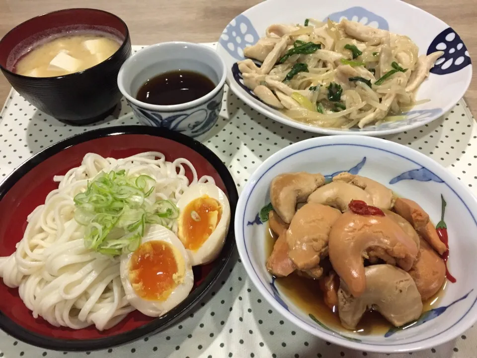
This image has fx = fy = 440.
Question: The small ceramic cup — how wide is it in reality (centimetres)? Tell me briefly.
Answer: The small ceramic cup is approximately 8.5 centimetres in width.

Question: i wonder if the soft-boiled egg half at pixel 157,272 is wider than 2 centimetres
Reply YES or NO.
Answer: YES

Question: If you stretched a string from the small ceramic cup at pixel 169,61 straight to the soft-boiled egg half at pixel 157,272, how long would it be (centimetres)? Use a full sentence.
Answer: Going straight from the small ceramic cup at pixel 169,61 to the soft-boiled egg half at pixel 157,272 covers 19.2 centimetres.

Question: I'm trying to tell which is farther from the camera, the soft-boiled egg half at pixel 157,272 or the small ceramic cup. Use a full sentence.
Answer: Looking at the soft-boiled egg half at pixel 157,272 and the small ceramic cup, the one further back is the small ceramic cup.

